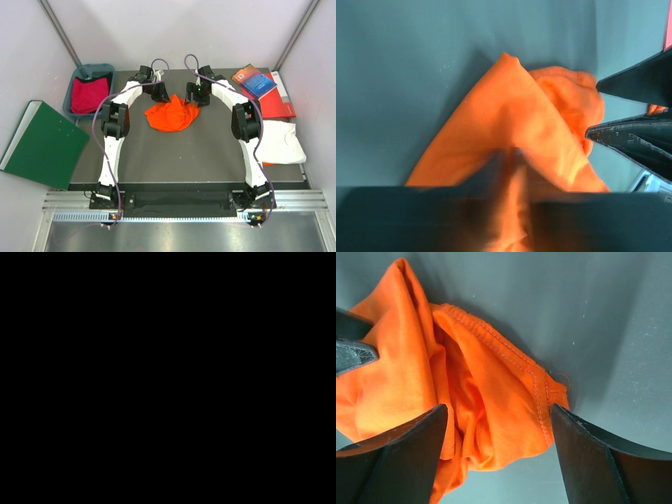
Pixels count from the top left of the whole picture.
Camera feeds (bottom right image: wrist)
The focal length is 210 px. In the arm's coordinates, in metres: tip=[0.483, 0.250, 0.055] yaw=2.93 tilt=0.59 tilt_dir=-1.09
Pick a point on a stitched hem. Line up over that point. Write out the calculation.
Stitched hem: at (514, 364)
Going straight down, the gripper lands at: (501, 404)
Offset right in the picture ≈ 0.005 m
Offset up in the picture ≈ 0.029 m
Picture right, in the arm's axes = (cos(yaw), sin(yaw)) = (cos(2.93), sin(2.93)) = (-0.978, 0.210)
Picture up, in the arm's axes = (-sin(yaw), cos(yaw)) = (-0.210, -0.978)
Move = offset right × picture right + offset up × picture up = 0.005 × (-0.978, 0.210) + 0.029 × (-0.210, -0.978) = (-0.011, -0.027) m
New position = tip + move = (0.483, 0.250) + (-0.011, -0.027) = (0.472, 0.223) m
Length of the move = √((-0.011)² + (-0.027)²) = 0.029 m
Lined up already (within 0.02 m)? 0.029 ≥ 0.02, so no
